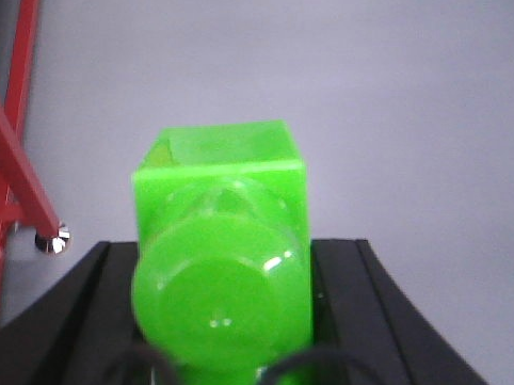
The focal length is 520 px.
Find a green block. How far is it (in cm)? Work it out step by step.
Position in the image: (222, 290)
Opposite edges: (138, 265), (310, 262)
Size in pixels = √((310 - 138)² + (265 - 262)²) = 172 px
Real size ≈ 3.2 cm
Distance = focal length · real size / size in pixels = 520 · 3.2 / 172 = 9.7 cm
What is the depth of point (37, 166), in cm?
134.0
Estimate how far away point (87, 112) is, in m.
1.45
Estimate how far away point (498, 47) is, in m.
1.65
